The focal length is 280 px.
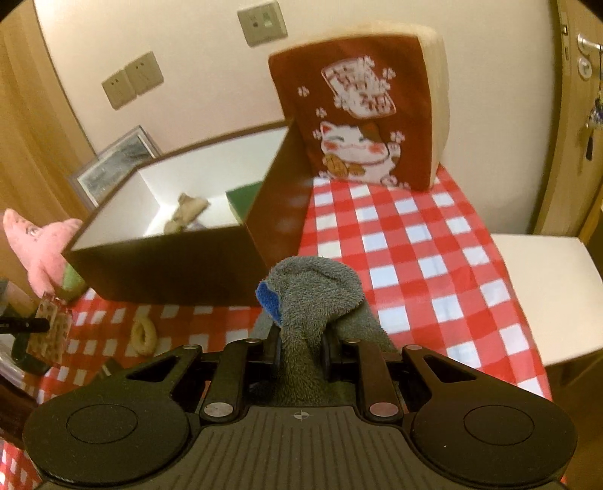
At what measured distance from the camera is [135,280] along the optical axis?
0.317m

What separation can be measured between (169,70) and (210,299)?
53.3 centimetres

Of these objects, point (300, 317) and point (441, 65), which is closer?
point (300, 317)

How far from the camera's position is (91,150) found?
587mm

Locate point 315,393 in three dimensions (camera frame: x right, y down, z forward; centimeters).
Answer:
(0.5, 5.0, 9.8)

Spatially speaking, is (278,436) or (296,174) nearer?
(278,436)

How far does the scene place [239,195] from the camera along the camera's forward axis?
410mm

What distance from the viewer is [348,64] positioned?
282 millimetres

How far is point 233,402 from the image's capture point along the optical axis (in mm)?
60

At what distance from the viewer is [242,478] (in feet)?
0.121

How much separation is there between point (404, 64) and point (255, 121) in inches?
16.02

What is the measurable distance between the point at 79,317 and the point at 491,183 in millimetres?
1023

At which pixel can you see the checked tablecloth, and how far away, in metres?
[414,245], 0.308 metres

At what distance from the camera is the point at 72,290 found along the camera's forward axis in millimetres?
396

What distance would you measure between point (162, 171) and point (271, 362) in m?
0.504

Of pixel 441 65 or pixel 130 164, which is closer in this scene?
pixel 441 65

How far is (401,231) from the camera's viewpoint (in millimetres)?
328

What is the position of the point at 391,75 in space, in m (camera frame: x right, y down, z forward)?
(0.106, -0.218, 0.267)
